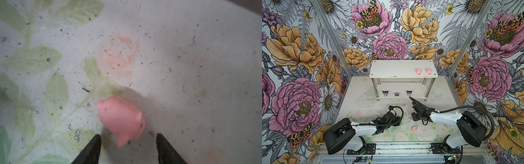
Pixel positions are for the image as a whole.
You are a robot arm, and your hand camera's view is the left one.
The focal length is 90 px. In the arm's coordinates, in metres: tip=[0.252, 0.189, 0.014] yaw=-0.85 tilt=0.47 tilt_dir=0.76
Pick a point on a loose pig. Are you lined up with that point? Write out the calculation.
Loose pig: at (121, 119)
Going straight down, the gripper lands at: (127, 135)
Gap right in the picture ~ -0.004 m
Gap up in the picture ~ 0.024 m
Picture right, in the arm's axes = (cos(yaw), sin(yaw)) = (cos(-0.85), sin(-0.85)) = (0.660, -0.751)
Picture up, in the arm's axes = (-sin(yaw), cos(yaw)) = (0.751, 0.660)
Move = gap right * picture right + gap up * picture up = -0.004 * (0.660, -0.751) + 0.024 * (0.751, 0.660) = (0.015, 0.019) m
Target = tip + move = (0.252, 0.189) + (0.015, 0.019) = (0.267, 0.208) m
Distance to move = sqrt(0.015**2 + 0.019**2) = 0.024 m
Lined up (within 0.02 m)? 0.024 >= 0.02, so no
